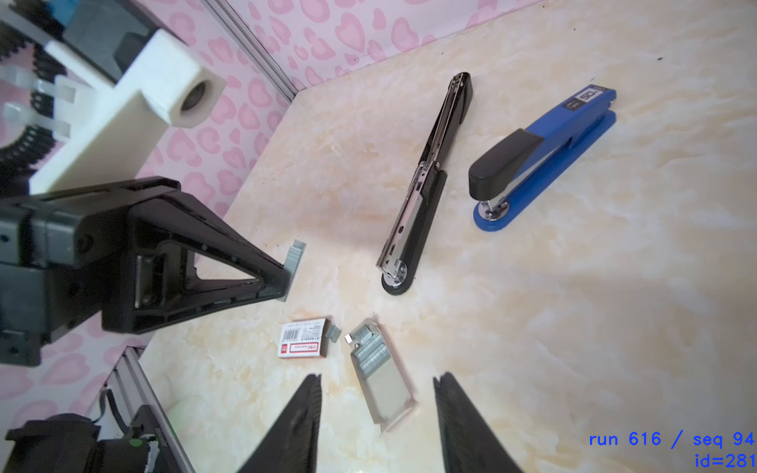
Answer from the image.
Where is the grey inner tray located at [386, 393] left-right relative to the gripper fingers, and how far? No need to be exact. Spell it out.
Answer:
Twelve millimetres to the right.
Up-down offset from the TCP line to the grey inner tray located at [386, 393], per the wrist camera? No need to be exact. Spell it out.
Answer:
One hundred forty-six millimetres down.
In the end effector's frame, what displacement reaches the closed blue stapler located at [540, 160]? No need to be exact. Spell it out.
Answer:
One hundred forty-seven millimetres to the right, thirty-nine millimetres up, one hundred seventy-three millimetres forward.
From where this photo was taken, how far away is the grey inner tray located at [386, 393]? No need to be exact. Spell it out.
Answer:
Two hundred forty-seven millimetres.
